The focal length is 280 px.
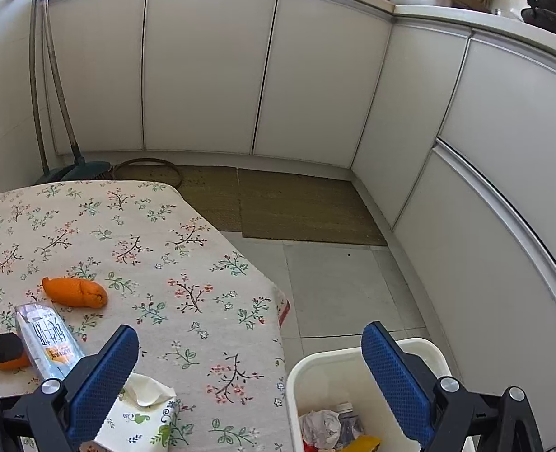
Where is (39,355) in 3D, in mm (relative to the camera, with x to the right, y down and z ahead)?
(-207, 110, 157)

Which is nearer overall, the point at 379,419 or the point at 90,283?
the point at 90,283

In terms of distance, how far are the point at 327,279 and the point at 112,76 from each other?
932mm

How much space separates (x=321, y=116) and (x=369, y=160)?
23.2 cm

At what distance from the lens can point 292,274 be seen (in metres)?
0.717

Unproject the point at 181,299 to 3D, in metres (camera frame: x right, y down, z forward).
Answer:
(-0.110, 0.084, 0.297)

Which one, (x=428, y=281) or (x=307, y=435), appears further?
(x=428, y=281)

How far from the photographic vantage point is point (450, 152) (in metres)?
0.563

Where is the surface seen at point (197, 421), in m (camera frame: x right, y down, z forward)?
(-0.069, 0.174, 0.197)

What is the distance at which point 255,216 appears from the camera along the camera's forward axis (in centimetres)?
86.9

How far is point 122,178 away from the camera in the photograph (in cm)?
86.4

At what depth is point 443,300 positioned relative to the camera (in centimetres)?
56.5

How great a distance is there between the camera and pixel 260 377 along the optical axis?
0.802 ft

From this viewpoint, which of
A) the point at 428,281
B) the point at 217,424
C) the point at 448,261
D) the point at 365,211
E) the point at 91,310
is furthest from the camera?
the point at 365,211

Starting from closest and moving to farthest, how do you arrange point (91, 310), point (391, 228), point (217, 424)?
point (217, 424) → point (91, 310) → point (391, 228)

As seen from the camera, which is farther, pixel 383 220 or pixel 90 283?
pixel 383 220

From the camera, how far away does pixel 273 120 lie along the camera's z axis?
3.065 feet

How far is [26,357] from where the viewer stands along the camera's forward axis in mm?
173

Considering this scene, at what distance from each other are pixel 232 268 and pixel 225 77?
27.92 inches

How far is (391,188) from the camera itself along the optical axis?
0.826 meters

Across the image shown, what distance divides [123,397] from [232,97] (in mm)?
891

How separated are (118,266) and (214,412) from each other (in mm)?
216

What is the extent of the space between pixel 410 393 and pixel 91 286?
0.311 meters
